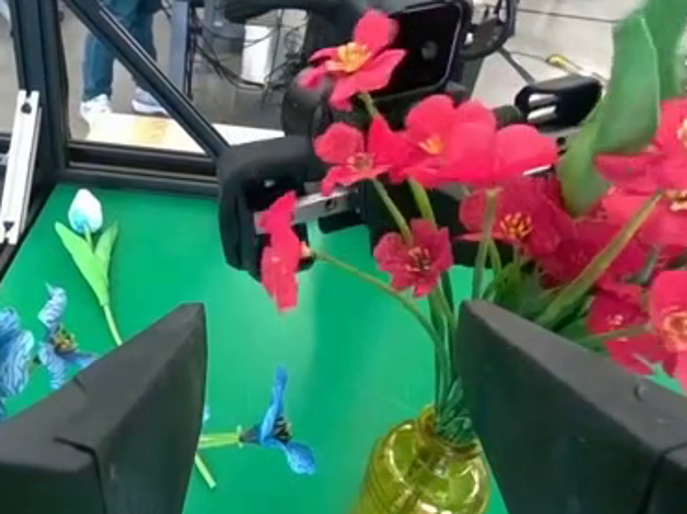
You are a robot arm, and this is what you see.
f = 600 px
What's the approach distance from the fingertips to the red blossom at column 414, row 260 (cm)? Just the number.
9.9

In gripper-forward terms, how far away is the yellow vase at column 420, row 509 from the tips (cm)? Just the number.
13.7

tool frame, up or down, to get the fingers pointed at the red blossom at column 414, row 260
down

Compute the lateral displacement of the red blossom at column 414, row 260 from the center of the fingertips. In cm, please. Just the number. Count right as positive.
4.1

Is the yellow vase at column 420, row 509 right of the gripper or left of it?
right

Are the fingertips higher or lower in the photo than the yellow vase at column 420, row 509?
higher

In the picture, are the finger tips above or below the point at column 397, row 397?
above

